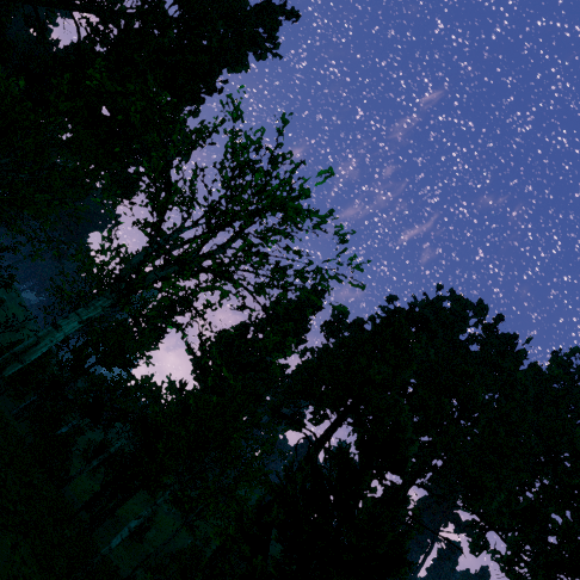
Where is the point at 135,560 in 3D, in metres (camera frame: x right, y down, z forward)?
(-16.78, 29.38, 41.91)

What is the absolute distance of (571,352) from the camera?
56.9 metres

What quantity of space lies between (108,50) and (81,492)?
161 feet

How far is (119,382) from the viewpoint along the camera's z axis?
3746 cm

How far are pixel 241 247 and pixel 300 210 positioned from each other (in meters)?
3.24

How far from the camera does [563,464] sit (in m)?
45.8

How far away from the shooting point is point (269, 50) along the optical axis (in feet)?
144

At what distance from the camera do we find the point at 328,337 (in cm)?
4932

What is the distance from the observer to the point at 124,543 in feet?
142

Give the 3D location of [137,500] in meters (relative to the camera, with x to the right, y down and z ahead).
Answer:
(-23.06, 31.95, 58.46)

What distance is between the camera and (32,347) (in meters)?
17.2

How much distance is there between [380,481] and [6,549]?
14.2 meters

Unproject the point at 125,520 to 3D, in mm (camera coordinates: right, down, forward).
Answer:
(-20622, 29046, 48503)

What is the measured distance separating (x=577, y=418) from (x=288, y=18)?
195 ft

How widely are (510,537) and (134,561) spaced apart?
37114 millimetres

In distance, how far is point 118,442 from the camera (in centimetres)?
3496

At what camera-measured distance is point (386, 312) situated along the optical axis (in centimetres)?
2567
